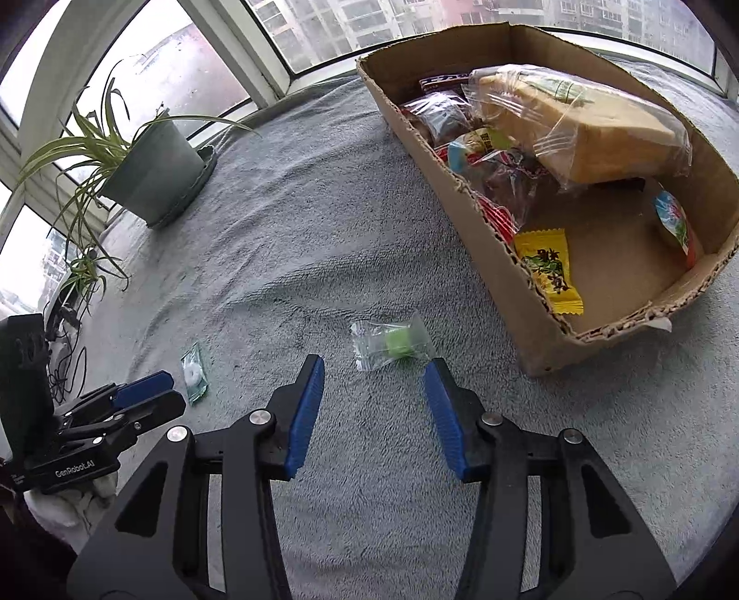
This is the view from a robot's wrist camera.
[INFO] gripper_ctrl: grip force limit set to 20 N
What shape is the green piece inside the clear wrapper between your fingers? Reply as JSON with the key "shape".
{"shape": "roughly cube-shaped"}
Relative to the camera, is the cardboard box at (545, 333) nearer than the spot at (194, 374)? Answer yes or no.
yes
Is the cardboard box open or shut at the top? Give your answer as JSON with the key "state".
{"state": "open"}
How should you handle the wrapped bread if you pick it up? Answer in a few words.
Gently, without squashing it
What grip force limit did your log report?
20 N
